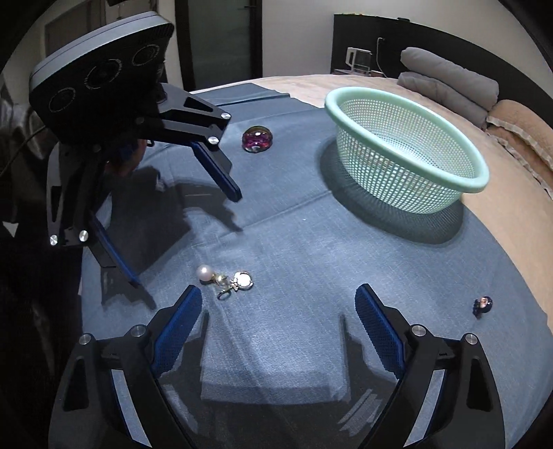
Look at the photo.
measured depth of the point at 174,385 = 9.7 cm.
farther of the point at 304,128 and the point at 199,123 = The point at 304,128.
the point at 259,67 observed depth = 142.0 cm.
